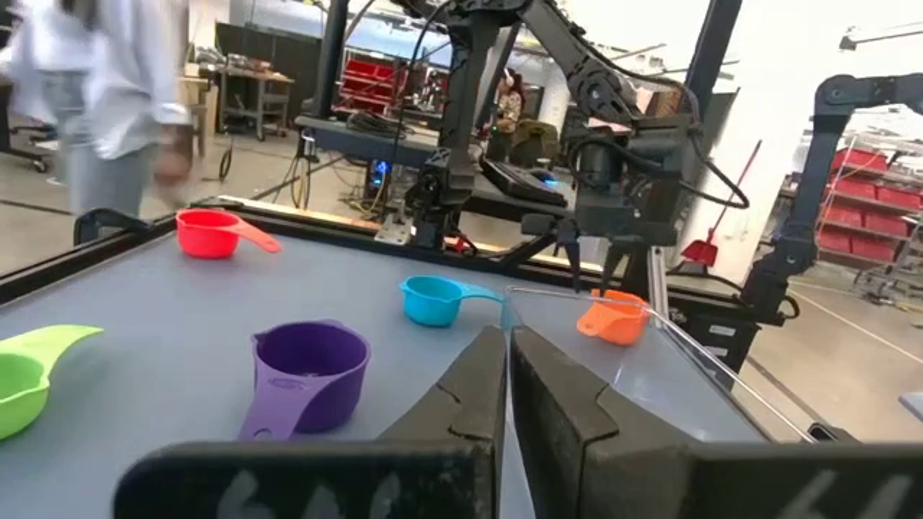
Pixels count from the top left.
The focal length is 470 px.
end effector tip to the blue cup distance = 43cm
end effector tip to the handle located at column 43, row 343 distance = 38cm
